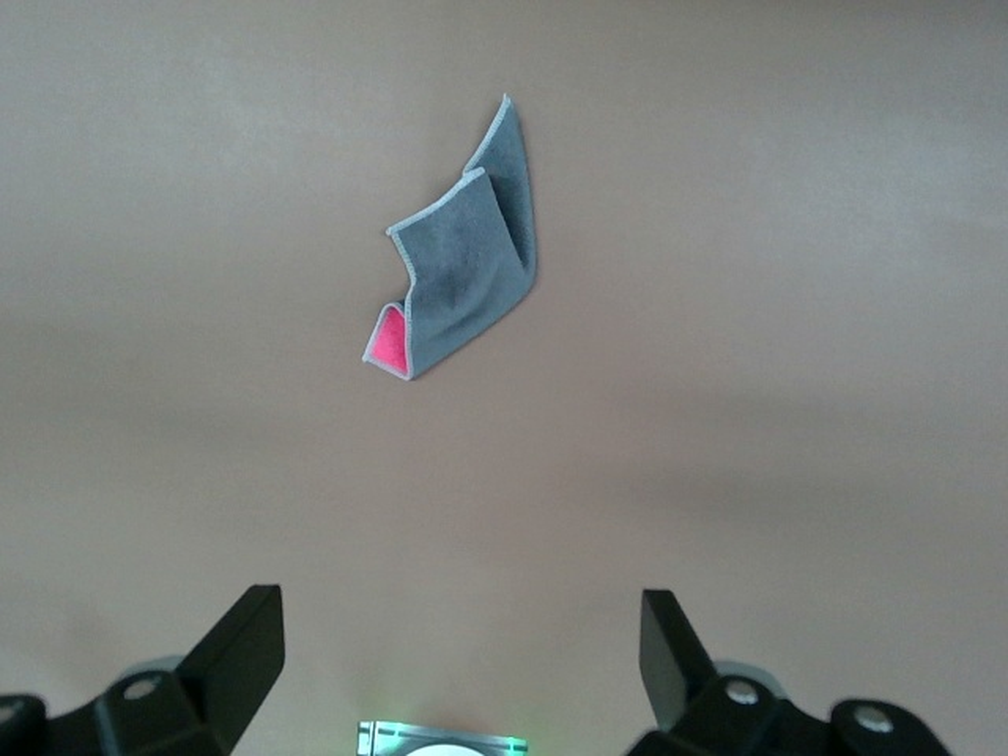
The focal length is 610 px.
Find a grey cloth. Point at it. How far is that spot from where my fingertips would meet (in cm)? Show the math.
Where the fingertips would meet: at (467, 602), depth ≈ 16.4 cm
Grey cloth: at (466, 248), depth ≈ 54.7 cm
Forward = object depth − fingertip depth = 54.7 − 16.4 = 38.3 cm
Right of the fingertips ≈ -2.6 cm
Down from the fingertips ≈ -17.8 cm
Total distance = √(forward² + right² + down²) = √(38.3² + (-2.6)² + (-17.8)²) = 42.3 cm
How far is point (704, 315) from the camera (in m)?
0.575
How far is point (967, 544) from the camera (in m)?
0.625
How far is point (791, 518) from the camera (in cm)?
62.2
